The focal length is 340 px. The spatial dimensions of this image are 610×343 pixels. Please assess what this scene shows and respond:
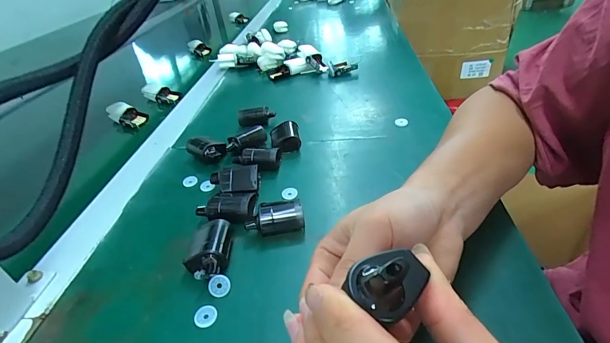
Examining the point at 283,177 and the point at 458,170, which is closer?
the point at 458,170

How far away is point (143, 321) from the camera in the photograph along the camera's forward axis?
0.262 m

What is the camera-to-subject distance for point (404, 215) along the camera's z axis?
0.204 m

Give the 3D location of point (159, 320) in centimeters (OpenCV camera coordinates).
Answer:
(-11.2, 11.5, 26.2)

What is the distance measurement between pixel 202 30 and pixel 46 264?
162.7 centimetres

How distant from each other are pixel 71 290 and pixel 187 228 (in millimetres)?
107

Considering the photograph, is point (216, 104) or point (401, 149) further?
point (216, 104)

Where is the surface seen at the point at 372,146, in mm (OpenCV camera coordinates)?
(85, -31, 431)

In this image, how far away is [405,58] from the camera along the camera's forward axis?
0.720 metres

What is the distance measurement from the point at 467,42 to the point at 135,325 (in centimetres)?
101.1

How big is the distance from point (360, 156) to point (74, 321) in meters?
0.320

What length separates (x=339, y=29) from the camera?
131.1cm

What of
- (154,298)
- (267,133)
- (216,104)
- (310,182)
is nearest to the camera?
(154,298)

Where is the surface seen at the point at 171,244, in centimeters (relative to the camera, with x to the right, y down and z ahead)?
(-12.9, 7.1, 32.9)

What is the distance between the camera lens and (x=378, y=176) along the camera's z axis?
377mm

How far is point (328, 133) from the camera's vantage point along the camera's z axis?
47.1 centimetres

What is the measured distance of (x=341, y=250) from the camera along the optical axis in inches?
8.68

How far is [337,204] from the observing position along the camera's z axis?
0.351m

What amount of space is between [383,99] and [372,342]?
1.594ft

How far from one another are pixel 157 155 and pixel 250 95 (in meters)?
0.244

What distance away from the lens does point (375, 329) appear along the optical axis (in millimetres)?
109

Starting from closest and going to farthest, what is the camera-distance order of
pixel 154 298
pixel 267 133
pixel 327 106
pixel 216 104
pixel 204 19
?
pixel 154 298 < pixel 267 133 < pixel 327 106 < pixel 216 104 < pixel 204 19

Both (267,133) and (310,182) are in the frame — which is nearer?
(310,182)
